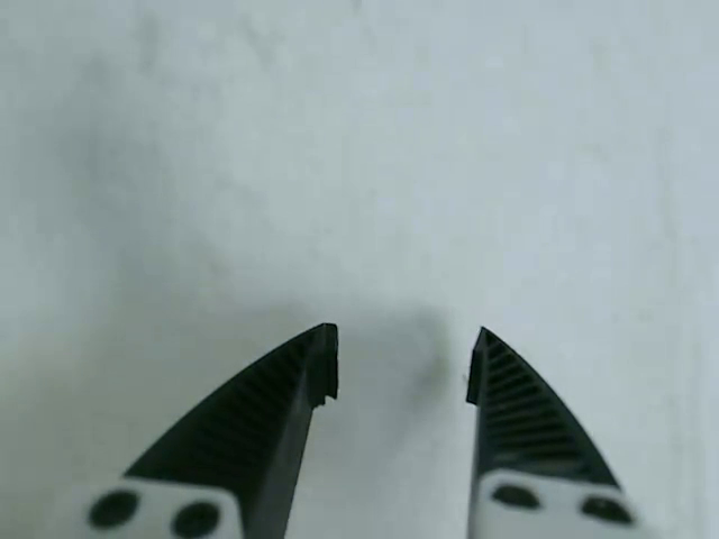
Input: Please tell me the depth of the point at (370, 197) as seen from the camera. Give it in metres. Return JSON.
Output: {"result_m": 0.148}
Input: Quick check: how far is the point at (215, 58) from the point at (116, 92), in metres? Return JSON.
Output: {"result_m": 0.032}
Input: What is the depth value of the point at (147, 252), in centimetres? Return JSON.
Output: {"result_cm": 14.9}
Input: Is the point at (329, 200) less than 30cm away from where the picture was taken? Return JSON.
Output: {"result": true}
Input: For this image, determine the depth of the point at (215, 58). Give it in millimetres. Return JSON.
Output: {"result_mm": 152}
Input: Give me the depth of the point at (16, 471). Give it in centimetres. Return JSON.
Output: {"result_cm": 14.4}
